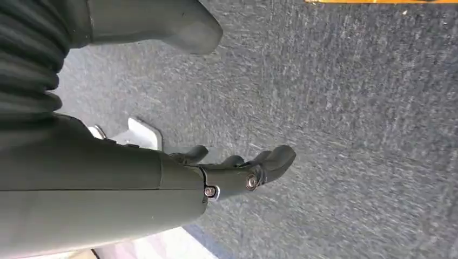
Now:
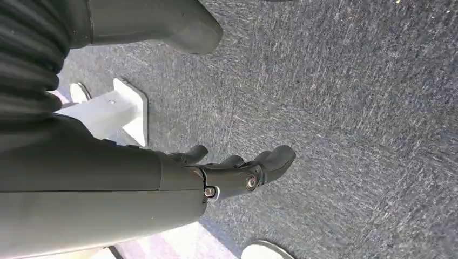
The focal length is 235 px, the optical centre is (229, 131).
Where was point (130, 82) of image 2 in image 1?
[144, 121]
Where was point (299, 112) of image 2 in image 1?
[317, 133]
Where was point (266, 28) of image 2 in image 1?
[274, 54]
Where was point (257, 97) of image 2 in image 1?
[272, 122]
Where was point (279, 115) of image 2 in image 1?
[296, 138]
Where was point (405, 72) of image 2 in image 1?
[425, 80]
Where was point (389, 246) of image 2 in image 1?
out of view
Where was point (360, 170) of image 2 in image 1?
[393, 189]
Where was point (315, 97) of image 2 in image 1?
[332, 116]
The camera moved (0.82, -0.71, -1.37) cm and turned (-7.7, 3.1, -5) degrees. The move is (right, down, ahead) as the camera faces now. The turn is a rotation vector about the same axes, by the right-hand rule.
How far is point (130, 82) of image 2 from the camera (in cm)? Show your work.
In image 1: (144, 121)
Lens distortion: small
Corrected for the turn = (144, 121) rotated by (7.7, -3.1, 5) degrees = (130, 80)
Disparity in y = 80 - 82 = -2 px, too small to triangulate
Depth by eye ≈ 108.6 cm
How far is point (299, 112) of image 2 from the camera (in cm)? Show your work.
In image 1: (317, 133)
Lens distortion: small
Corrected for the turn = (317, 133) rotated by (7.7, -3.1, 5) degrees = (304, 109)
Disparity in x = 304 - 299 = 5 px, too small to triangulate
Depth by eye ≈ 58.6 cm
